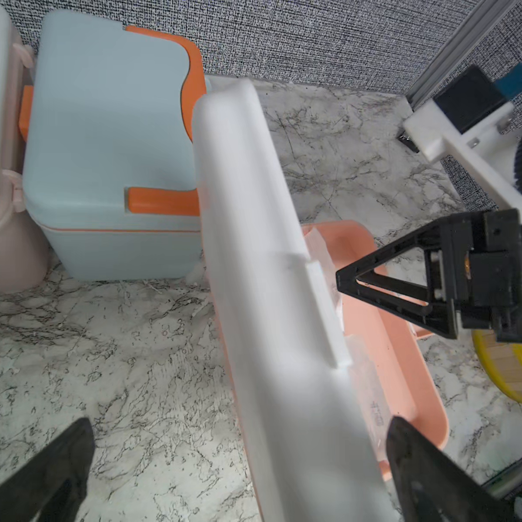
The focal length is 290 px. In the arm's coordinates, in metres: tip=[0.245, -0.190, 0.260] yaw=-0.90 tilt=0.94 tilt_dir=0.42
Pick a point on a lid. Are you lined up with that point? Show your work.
Lid: pixel (109, 142)
Where the gripper would land if lowered vertically: (159, 415)
Offset right in the image ~ -0.072 m
Offset up in the image ~ 0.189 m
Image right, in the arm's axes = (cos(yaw), sin(yaw)) = (cos(-0.90), sin(-0.90)) = (0.622, -0.783)
Image up, in the arm's axes = (-sin(yaw), cos(yaw)) = (0.783, 0.622)
Move = offset right * image right + offset up * image up = -0.072 * (0.622, -0.783) + 0.189 * (0.783, 0.622) = (0.103, 0.174) m
New position = tip + move = (0.245, -0.190) + (0.103, 0.174) = (0.348, -0.016) m
Distance to move = sqrt(0.103**2 + 0.174**2) = 0.202 m
Lined up (within 0.02 m)? 0.202 >= 0.02, so no
